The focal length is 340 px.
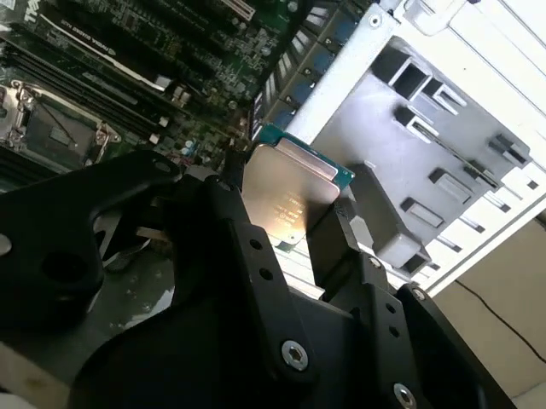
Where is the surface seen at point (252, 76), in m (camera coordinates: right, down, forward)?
(-0.018, -0.119, 0.313)

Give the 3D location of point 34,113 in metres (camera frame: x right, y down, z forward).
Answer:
(-0.230, -0.087, 0.322)

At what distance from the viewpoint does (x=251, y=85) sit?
318 millimetres

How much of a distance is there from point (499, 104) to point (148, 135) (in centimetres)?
37.0

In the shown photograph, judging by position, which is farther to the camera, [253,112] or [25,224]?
[253,112]

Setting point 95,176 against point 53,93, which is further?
point 53,93

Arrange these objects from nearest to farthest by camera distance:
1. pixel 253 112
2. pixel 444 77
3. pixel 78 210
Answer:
pixel 78 210 → pixel 253 112 → pixel 444 77

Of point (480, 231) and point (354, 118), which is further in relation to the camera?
point (480, 231)

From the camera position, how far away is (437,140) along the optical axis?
367mm

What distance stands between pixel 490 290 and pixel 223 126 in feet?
6.01

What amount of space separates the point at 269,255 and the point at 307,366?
30mm

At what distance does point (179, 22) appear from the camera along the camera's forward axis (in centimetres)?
28.7

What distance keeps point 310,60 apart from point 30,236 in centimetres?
18.1

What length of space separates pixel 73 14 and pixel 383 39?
264 millimetres

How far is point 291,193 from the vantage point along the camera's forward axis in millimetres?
143

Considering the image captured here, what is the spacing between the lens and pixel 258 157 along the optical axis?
0.439ft

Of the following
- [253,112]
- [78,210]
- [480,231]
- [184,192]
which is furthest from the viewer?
[480,231]

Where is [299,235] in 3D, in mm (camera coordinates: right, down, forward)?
(12, 15, 156)

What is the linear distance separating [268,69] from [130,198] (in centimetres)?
25.6

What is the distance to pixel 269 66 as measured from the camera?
12.15 inches

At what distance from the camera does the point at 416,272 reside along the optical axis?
42.6 cm

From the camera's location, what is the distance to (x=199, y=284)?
8.9 centimetres

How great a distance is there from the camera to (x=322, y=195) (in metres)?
0.14
